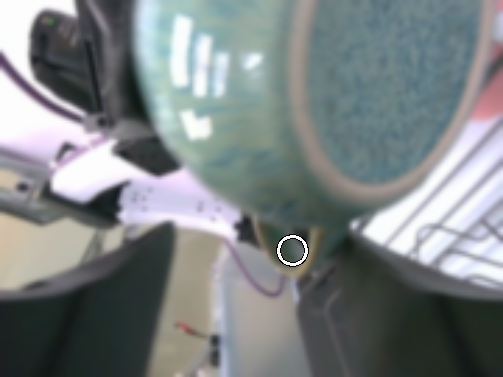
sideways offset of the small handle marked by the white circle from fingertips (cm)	1.9 right
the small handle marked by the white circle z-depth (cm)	14.7
